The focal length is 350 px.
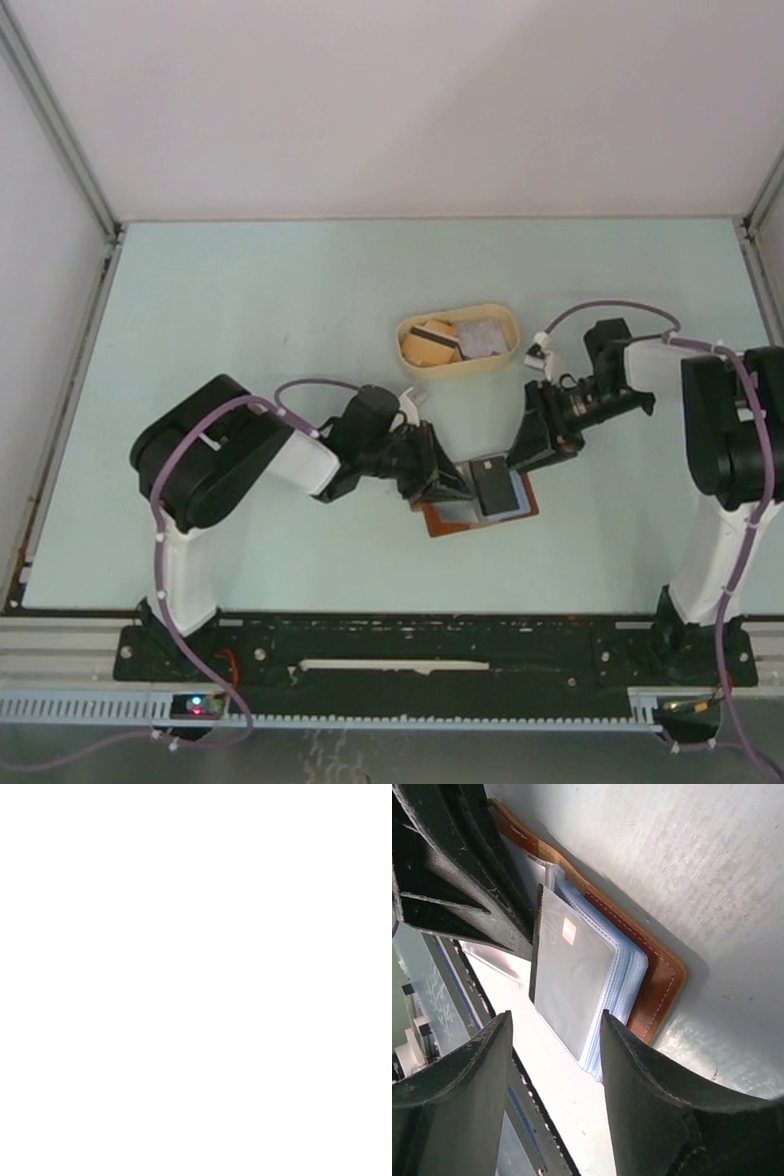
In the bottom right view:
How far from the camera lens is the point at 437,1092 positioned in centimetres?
6.7

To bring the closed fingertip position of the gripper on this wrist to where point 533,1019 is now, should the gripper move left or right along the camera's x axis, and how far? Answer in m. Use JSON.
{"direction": "left", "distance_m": 0.029}

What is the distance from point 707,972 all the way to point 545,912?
80mm

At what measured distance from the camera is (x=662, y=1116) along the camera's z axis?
0.205ft

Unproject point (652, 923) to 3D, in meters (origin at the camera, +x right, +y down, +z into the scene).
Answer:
(0.024, -0.021, 0.136)

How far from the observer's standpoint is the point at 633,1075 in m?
0.09

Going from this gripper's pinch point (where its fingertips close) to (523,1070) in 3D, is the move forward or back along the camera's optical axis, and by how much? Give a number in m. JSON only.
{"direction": "forward", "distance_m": 0.182}

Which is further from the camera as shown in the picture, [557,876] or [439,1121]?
[557,876]

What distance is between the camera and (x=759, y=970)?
0.11 m

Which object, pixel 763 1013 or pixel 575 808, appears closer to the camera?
pixel 763 1013

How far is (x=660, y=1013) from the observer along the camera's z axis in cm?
14.1

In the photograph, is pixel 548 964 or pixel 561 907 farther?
pixel 548 964

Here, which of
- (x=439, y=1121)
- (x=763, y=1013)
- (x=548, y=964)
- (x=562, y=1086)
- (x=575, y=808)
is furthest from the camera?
(x=562, y=1086)

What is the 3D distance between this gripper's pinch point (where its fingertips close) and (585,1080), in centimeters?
9.4

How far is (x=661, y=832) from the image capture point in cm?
11.9

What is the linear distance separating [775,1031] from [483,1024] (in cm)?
33.1

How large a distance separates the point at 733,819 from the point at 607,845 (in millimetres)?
54

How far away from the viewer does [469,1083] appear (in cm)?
7.5

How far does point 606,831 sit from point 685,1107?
0.375ft

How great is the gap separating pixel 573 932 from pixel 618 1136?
0.09 metres

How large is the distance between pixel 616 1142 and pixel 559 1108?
0.616 ft

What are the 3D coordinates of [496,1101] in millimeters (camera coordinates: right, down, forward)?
(-28, 36, 103)

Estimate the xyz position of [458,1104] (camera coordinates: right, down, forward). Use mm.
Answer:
(-25, 24, 65)

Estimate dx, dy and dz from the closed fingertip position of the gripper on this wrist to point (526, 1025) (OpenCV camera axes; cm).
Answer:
(-3.7, 2.1, 13.7)

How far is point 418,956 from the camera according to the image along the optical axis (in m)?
0.62

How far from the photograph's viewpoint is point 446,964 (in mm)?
439

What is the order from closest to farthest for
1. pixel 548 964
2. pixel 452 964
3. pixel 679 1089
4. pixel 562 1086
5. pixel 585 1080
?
pixel 679 1089, pixel 548 964, pixel 585 1080, pixel 562 1086, pixel 452 964
